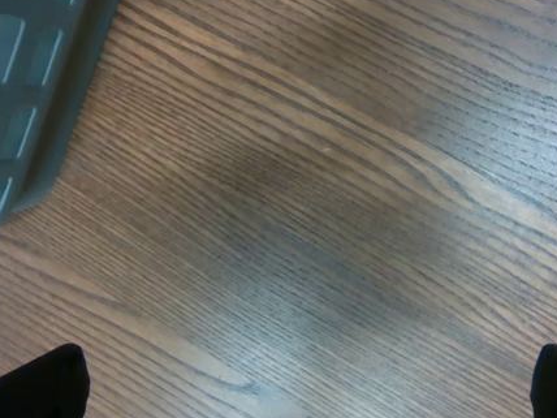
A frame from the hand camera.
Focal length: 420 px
Prompt: What's the lateral misalignment of the grey plastic basket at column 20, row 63 relative to the jaws?
Response: left 11.6 centimeters

Prompt: Please tell me if, in the camera image, the end effector must shift up or down to be aimed at the grey plastic basket.
Response: up

Prompt: Forward distance along the gripper's axis, fingertips to the grey plastic basket?
Response: 11.1 centimeters

